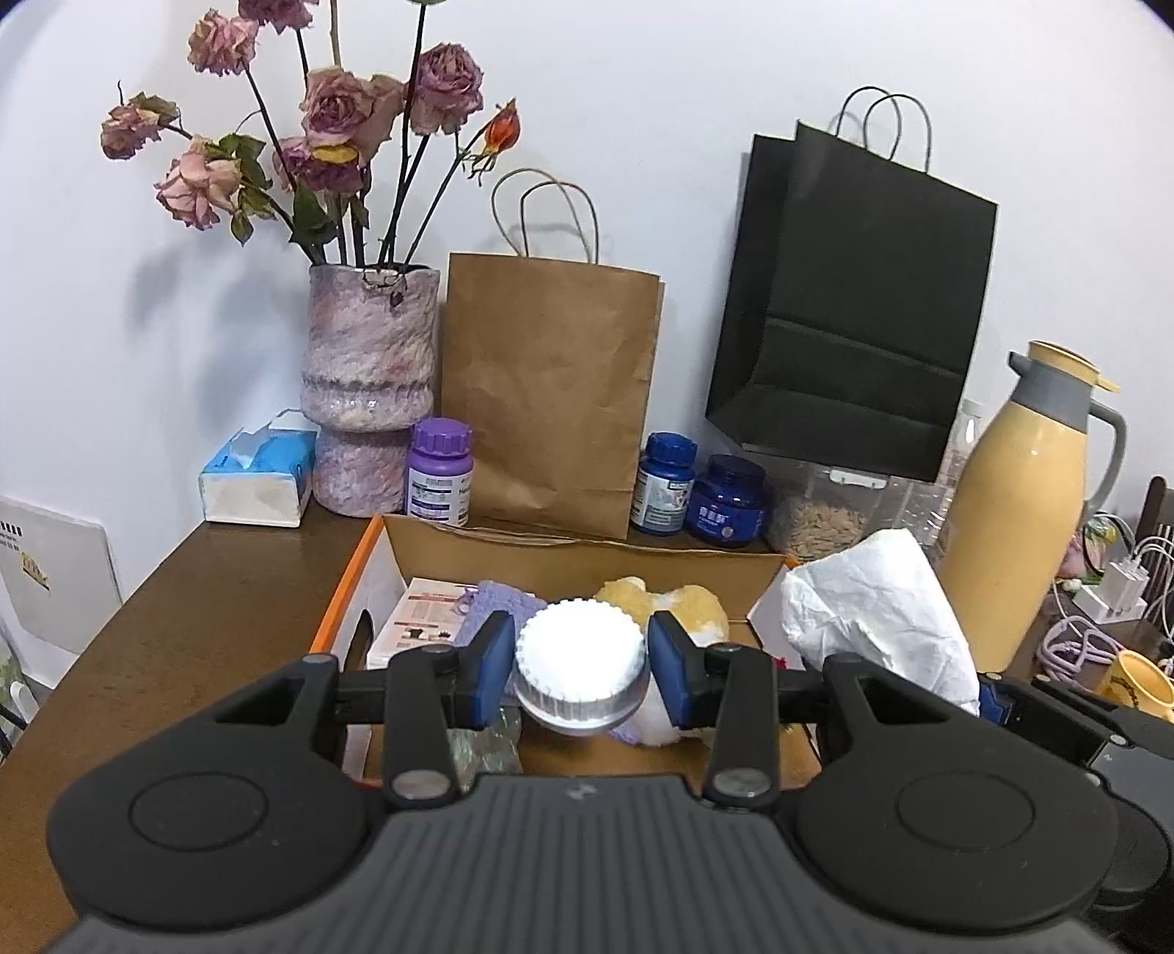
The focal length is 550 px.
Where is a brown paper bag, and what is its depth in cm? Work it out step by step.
Position in the image: (548, 346)
Opposite edges: (443, 340), (651, 369)
Apparent size = √((651 - 443)² + (369 - 340)²) = 210 px
Real size ≈ 20.6 cm
Depth = focal length × real size / apparent size = 550 × 20.6 / 210 = 54.0 cm
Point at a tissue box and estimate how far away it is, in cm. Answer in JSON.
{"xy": [263, 488], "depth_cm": 44.1}
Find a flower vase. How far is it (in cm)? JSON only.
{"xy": [368, 365], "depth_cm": 43.7}
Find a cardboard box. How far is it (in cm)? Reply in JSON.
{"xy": [397, 551], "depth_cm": 38.9}
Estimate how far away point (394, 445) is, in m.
0.501
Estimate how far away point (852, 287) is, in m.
0.452
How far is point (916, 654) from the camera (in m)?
0.156
